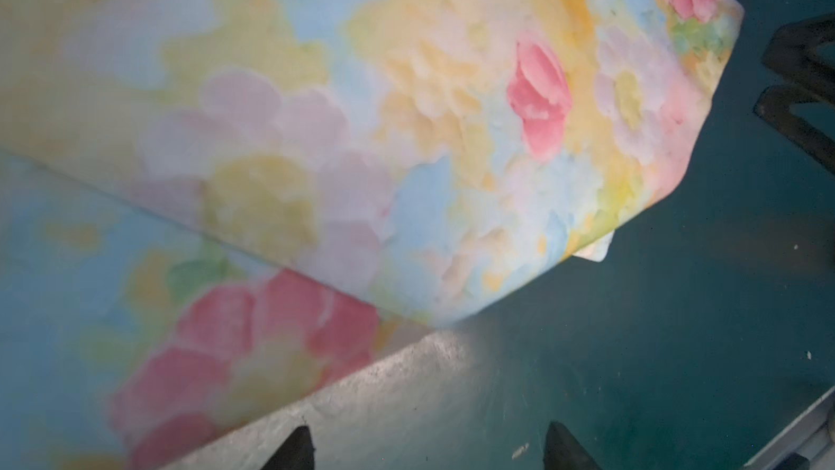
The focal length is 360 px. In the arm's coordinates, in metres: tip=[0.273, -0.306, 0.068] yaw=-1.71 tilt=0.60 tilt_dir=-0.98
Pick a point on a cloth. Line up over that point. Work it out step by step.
Cloth: at (292, 113)
Where the gripper would land: (370, 337)
Error right in the image ≈ -0.030 m
Error up in the image ≈ 0.073 m
Image right, in the arm's axes = (cos(yaw), sin(yaw)) = (cos(-1.71), sin(-1.71)) = (-0.139, -0.990)
Image up, in the arm's axes = (-sin(yaw), cos(yaw)) = (0.990, -0.139)
Move = error right * image right + error up * image up = -0.030 * (-0.139, -0.990) + 0.073 * (0.990, -0.139) = (0.076, 0.020) m
Target = tip + move = (0.273, -0.306) + (0.076, 0.020) = (0.349, -0.286) m
Length of the move = sqrt(0.076^2 + 0.020^2) = 0.079 m
Already lined up (within 0.02 m)? 0.079 >= 0.02, so no
